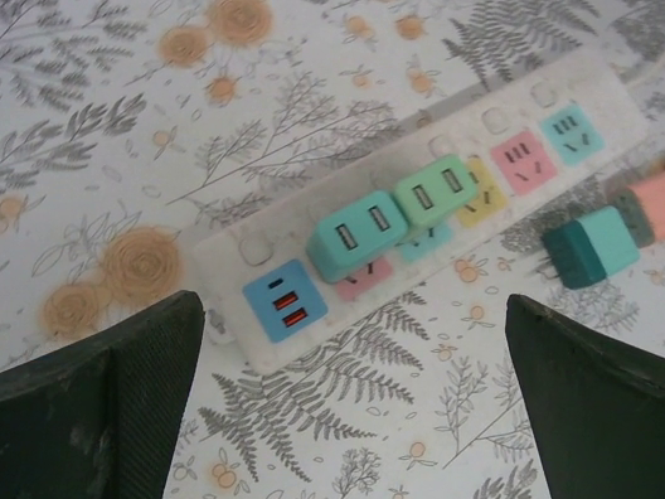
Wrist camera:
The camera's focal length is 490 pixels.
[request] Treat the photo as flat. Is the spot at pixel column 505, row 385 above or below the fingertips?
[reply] Below.
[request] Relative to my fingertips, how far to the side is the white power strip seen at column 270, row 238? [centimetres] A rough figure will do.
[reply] Left: 4 centimetres.
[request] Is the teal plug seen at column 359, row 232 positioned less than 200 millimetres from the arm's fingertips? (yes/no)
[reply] Yes.
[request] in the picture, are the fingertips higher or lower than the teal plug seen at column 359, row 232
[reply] Lower.
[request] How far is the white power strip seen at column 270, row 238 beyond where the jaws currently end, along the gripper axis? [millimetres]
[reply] 88 millimetres.
